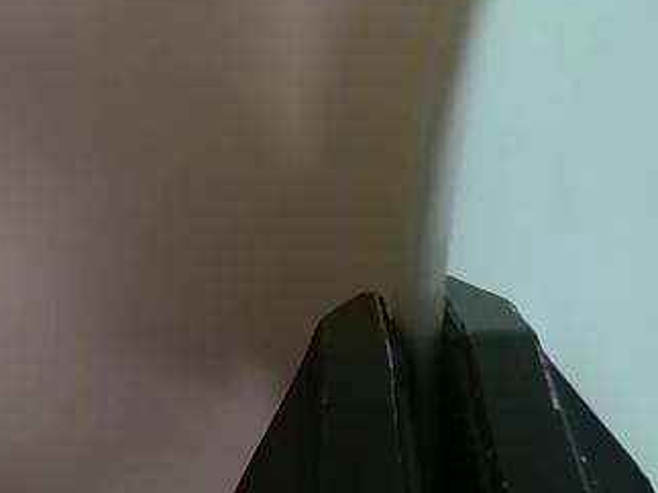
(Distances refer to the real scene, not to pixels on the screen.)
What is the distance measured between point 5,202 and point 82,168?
1.0 cm

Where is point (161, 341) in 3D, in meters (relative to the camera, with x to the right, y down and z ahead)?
(-0.021, 0.012, 0.101)

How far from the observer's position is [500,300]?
0.082 m

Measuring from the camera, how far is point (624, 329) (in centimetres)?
12.0

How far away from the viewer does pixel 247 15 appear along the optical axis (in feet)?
0.368

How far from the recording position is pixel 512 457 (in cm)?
6.6

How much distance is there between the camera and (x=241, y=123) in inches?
4.36

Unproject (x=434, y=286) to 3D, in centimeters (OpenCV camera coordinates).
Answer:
(1.1, 0.4, 8.4)

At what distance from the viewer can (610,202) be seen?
0.117 metres

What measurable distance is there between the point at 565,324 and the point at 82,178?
0.225 ft

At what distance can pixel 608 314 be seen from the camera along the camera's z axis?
11.8 cm

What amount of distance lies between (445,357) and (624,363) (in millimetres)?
53

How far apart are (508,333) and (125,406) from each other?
47 millimetres

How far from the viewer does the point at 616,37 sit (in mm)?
116

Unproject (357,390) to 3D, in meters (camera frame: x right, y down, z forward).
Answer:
(0.003, 0.013, 0.071)

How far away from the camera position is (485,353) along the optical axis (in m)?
0.074
